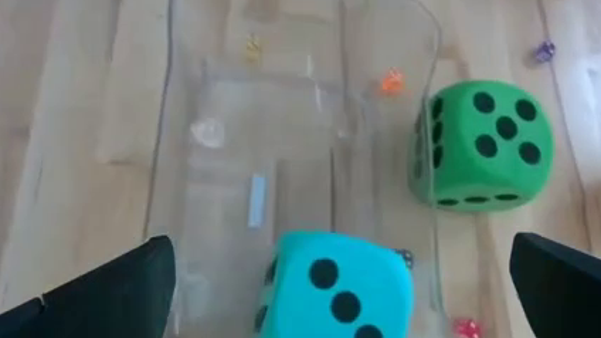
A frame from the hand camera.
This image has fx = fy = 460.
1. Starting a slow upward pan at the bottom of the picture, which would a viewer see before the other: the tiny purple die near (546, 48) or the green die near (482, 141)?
the green die
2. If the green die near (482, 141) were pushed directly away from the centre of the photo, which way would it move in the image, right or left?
right
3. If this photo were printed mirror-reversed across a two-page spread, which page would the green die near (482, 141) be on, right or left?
left
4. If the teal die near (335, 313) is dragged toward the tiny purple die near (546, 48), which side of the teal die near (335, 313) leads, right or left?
right
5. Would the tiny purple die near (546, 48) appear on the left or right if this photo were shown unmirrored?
right
